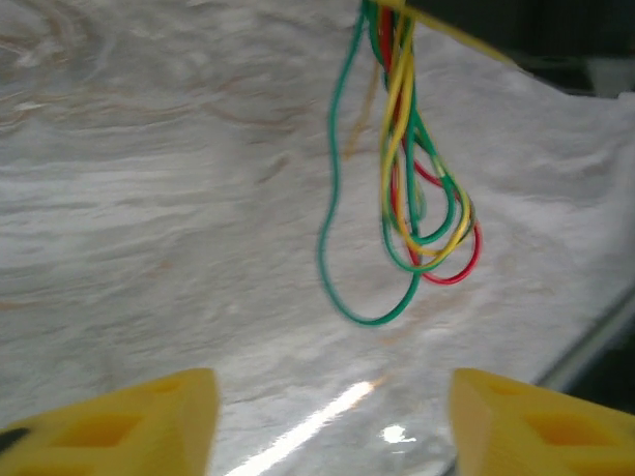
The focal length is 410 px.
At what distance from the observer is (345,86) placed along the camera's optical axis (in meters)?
0.258

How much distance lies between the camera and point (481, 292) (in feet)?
0.881

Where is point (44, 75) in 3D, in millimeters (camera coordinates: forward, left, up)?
(186, 125, 74)

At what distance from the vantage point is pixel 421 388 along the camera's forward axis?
234mm

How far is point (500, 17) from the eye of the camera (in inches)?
3.75

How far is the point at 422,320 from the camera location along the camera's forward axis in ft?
0.801

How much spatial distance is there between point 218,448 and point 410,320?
12.4 cm

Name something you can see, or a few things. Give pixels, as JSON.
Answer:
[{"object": "cables", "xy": [405, 197]}]

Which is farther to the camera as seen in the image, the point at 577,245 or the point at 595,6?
the point at 577,245

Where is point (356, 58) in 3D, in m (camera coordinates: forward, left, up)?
(0.266, -0.026, 0.118)

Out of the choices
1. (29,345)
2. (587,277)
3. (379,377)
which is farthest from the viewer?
(587,277)

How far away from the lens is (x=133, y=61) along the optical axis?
0.671ft

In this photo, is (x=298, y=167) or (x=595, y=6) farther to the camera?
(x=298, y=167)

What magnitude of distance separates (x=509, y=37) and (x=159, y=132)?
0.539 feet

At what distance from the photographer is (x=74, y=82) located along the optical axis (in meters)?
0.191

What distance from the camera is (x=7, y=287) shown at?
0.539ft

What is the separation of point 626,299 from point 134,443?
39.8 cm

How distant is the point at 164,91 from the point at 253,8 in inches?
3.17
